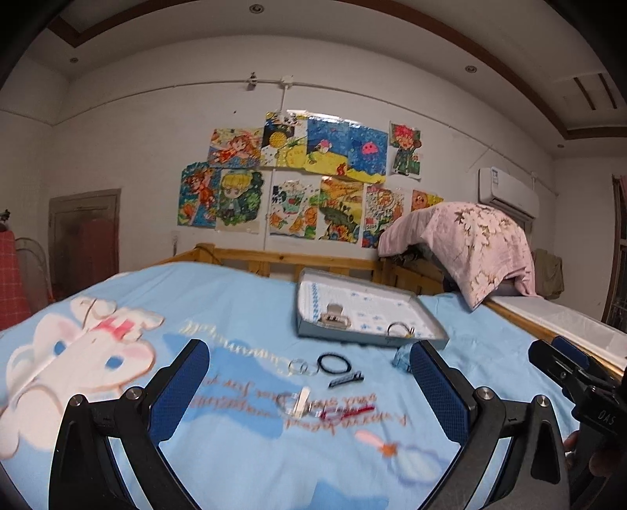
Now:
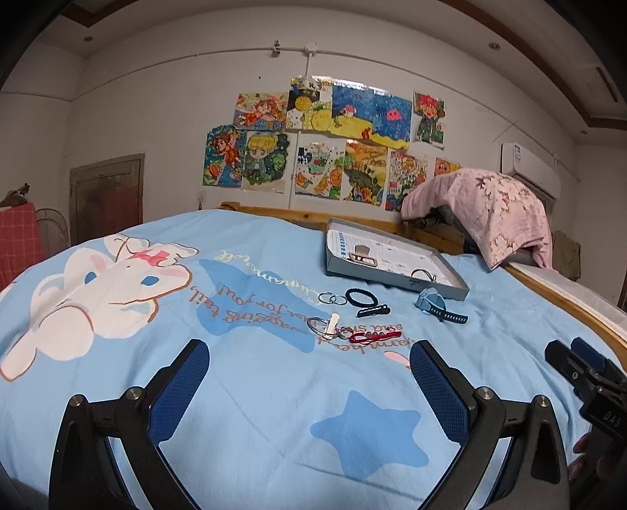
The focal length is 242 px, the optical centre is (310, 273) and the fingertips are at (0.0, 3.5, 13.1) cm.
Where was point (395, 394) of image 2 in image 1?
[365, 481]
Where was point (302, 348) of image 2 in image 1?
[270, 435]
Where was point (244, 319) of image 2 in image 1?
[210, 405]
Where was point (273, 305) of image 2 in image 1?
[240, 383]
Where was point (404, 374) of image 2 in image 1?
[375, 458]
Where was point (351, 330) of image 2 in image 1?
[322, 405]
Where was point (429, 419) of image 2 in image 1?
[396, 504]
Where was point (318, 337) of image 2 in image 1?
[287, 418]
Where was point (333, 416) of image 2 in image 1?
[300, 507]
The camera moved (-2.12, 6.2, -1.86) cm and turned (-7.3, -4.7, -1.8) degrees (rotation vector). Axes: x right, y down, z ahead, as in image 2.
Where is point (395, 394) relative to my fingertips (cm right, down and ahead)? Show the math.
In image 1: (365, 481)
Lens distortion: too large to triangulate
Depth ≈ 20.0 cm
Right of the camera ≈ 8.2 cm
Down from the camera ≈ 11.5 cm
Offset = (right, down, depth) - fingertips = (8.2, 11.5, 20.0) - (0.0, 3.5, 13.1) = (8.2, 8.0, 6.9) cm
Between the fingers? no
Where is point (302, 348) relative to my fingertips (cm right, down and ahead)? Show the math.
In image 1: (270, 435)
Lens distortion: too large to triangulate
Depth ≈ 25.3 cm
Right of the camera ≈ -0.8 cm
Down from the camera ≈ 8.0 cm
Offset = (right, down, depth) - fingertips = (-0.8, 8.0, 25.3) - (0.0, 3.5, 13.1) = (-0.8, 4.5, 12.2) cm
Between the fingers? no
